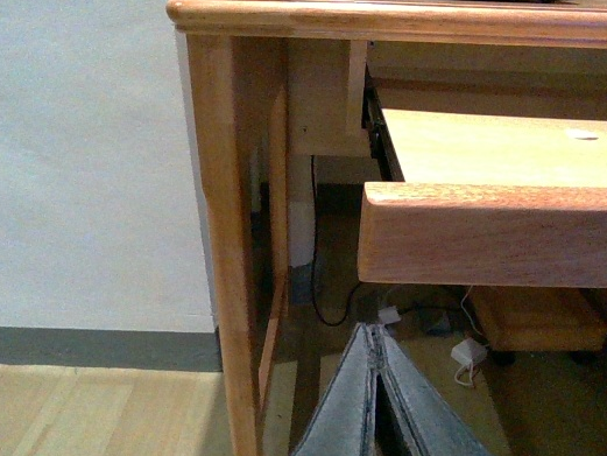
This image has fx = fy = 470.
### Is the spot at (376,124) further away from the camera than the spot at (423,252)?
yes

### Tell me the distance from the viewpoint to the white wall at (70,133). (Use "skip" if it's out of view.)
74.6 centimetres

### how far is it the wood floor at (57,436) to the spot at (319,308)
(Use "skip" if it's out of view.)
62.0 centimetres

